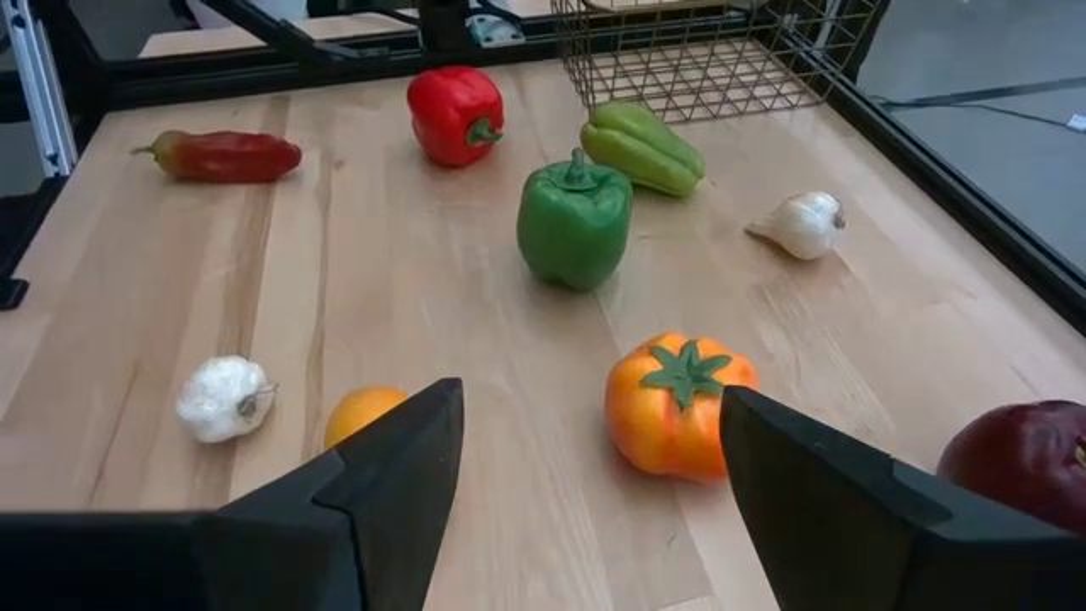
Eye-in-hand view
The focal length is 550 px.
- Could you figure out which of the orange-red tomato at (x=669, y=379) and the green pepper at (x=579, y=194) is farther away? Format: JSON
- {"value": "green pepper"}
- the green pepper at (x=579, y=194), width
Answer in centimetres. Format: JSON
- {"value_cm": 6.9}
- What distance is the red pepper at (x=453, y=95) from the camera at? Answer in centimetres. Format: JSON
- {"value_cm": 44.6}
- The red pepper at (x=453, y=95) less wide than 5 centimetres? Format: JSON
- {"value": false}
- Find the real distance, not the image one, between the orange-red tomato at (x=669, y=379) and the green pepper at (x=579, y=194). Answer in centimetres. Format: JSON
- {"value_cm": 13.4}
